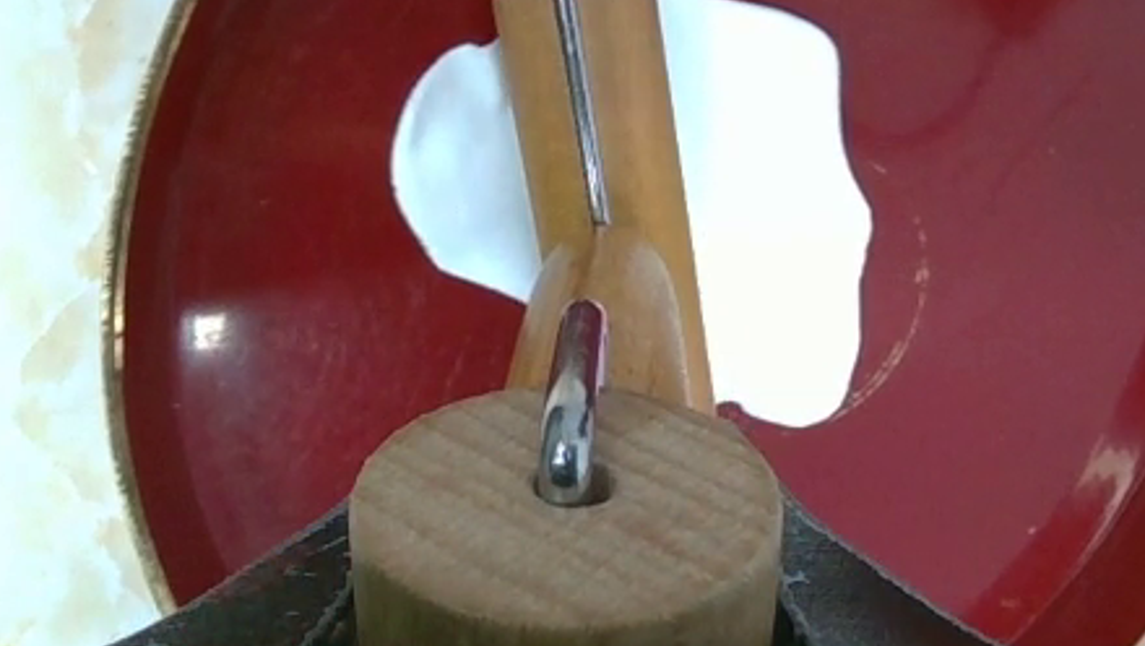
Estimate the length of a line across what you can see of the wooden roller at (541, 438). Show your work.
True span ≈ 3.1 cm
Edge pixels: (391, 438), (742, 438)
Span in pixels = 742 - 391 = 351 px
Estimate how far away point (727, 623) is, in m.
0.082
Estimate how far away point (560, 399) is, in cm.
9.9
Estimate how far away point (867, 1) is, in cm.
25.0
